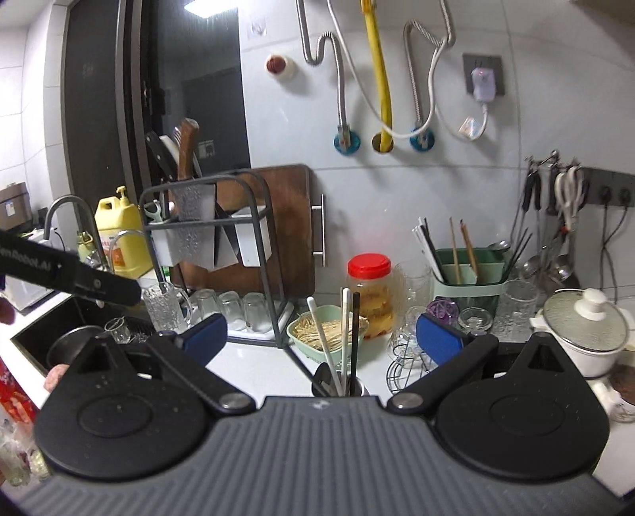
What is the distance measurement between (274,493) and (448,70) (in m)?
0.69

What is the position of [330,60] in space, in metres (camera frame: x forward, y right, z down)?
(0.551, 0.019, -0.395)

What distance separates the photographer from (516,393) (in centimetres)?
5.0

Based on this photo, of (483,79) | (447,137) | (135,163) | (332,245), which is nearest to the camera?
(483,79)

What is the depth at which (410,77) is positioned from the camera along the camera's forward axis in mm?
517

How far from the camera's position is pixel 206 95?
815mm

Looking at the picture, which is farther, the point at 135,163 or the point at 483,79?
the point at 135,163

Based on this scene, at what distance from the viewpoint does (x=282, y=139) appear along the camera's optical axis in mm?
649

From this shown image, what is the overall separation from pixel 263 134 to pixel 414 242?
0.43 metres

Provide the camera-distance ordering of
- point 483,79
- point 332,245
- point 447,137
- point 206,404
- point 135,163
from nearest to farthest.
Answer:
point 206,404, point 483,79, point 447,137, point 332,245, point 135,163

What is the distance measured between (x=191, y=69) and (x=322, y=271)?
79.4cm

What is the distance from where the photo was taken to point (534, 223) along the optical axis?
52.8 centimetres

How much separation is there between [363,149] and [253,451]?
634 millimetres

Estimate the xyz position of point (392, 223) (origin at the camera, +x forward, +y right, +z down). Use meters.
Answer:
(0.657, 0.162, -0.045)

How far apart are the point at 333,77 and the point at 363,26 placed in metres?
0.14

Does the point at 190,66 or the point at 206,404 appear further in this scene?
the point at 190,66

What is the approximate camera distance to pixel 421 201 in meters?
0.62

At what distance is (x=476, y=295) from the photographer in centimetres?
53.1

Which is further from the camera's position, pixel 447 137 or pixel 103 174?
pixel 103 174

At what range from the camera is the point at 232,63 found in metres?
0.76

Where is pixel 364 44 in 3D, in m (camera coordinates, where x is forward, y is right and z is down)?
(0.528, 0.092, -0.430)

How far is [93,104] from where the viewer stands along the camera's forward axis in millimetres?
889

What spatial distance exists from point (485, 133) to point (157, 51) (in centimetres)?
111.2
